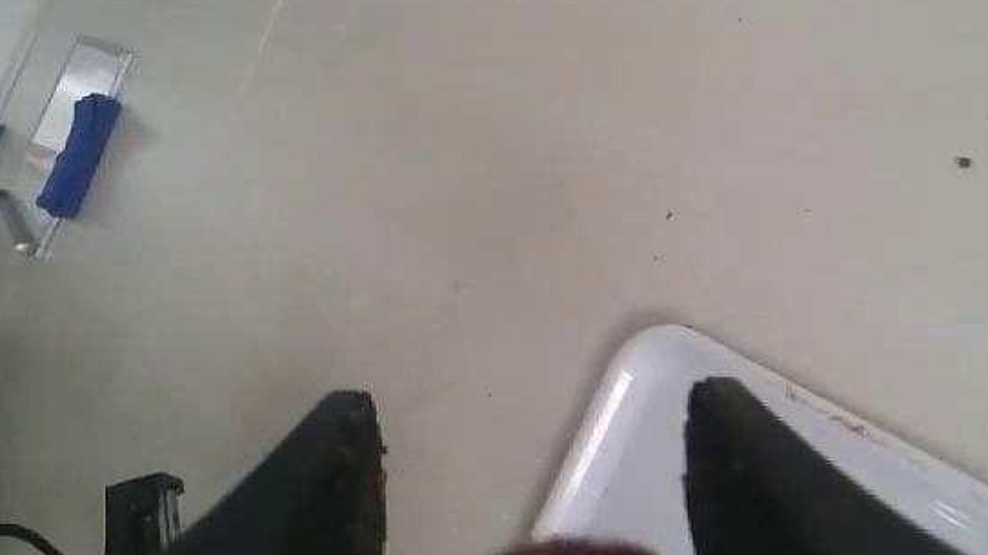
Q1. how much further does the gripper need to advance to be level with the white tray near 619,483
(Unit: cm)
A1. The white tray near 619,483: 19.6 cm.

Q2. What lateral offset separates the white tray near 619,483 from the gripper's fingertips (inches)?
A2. For the white tray near 619,483: 1.6 in to the right.

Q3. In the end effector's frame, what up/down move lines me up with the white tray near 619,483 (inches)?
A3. The up/down move of the end effector in its own frame that lines it up with the white tray near 619,483 is 6.2 in down.

